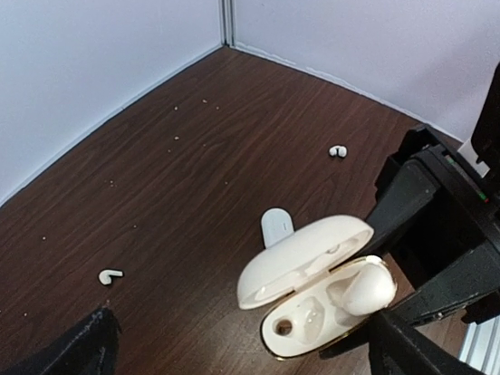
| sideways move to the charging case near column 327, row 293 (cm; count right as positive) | 2.9 |
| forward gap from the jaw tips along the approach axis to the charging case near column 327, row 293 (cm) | 0.8 |
